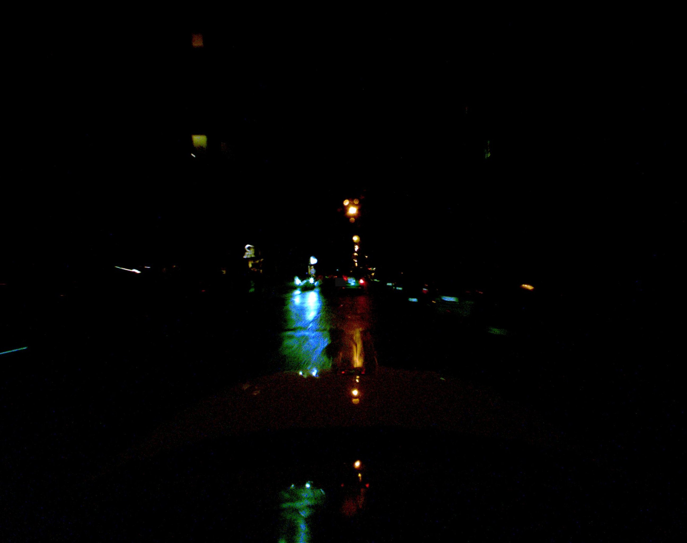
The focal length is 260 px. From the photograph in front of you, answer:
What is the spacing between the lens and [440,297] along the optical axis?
725 centimetres

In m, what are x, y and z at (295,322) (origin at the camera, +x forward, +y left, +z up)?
(8.19, 1.67, -1.65)

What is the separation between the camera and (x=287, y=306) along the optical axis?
11963mm

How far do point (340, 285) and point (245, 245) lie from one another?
24.5 ft

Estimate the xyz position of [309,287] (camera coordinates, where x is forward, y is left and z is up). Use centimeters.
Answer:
(2577, 391, -170)

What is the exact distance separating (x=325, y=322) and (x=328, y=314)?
142 cm

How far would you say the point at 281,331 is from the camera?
23.3ft

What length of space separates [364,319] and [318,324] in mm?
1682

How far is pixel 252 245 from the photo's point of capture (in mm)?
18430

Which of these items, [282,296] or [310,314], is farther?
[282,296]

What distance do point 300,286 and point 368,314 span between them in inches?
666

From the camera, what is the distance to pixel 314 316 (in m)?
9.21

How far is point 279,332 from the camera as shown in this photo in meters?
7.18

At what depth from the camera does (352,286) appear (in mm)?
19029

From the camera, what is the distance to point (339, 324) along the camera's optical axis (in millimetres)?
7806

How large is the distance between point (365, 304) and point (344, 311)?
8.00 feet

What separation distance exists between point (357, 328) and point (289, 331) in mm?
1962

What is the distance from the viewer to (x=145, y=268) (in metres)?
16.1

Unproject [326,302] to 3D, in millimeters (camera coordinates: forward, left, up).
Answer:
(13501, 1142, -1685)
